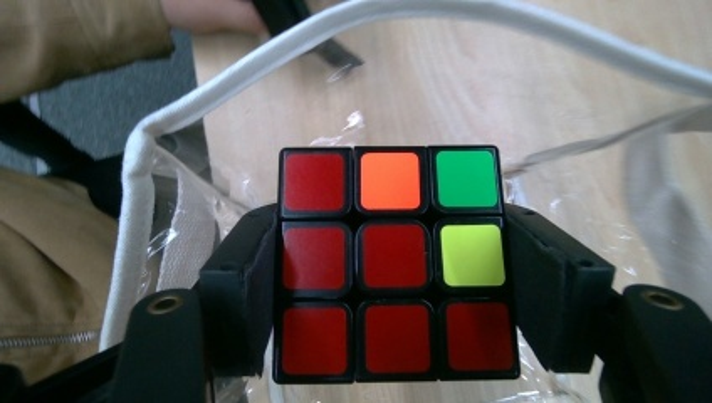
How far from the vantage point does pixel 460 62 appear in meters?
0.345

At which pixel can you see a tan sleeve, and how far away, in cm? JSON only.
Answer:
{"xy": [52, 244], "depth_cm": 29.8}

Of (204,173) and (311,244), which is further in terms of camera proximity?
(204,173)

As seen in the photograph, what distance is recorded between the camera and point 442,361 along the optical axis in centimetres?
8.3

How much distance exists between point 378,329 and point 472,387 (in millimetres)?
276

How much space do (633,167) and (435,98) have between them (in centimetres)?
19.8

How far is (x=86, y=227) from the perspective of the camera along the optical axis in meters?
0.316

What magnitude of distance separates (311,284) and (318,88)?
0.279m

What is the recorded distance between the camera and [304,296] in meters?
0.087

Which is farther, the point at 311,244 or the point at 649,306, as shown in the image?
the point at 311,244

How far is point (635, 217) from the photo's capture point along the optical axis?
334 millimetres

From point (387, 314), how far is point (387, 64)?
301 millimetres

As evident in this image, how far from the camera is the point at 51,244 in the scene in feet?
0.977

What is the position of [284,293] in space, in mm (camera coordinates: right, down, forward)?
(-17, 22, 87)

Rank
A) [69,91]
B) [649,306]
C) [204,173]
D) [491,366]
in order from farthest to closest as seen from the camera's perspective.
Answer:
[69,91] > [204,173] > [491,366] > [649,306]

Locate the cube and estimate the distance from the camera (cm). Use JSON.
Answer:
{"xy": [395, 262], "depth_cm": 8.8}

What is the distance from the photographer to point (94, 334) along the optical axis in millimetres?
302

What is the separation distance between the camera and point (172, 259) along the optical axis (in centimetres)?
32.2

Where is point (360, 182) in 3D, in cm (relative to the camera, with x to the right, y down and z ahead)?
(0.1, -0.5, 9.3)
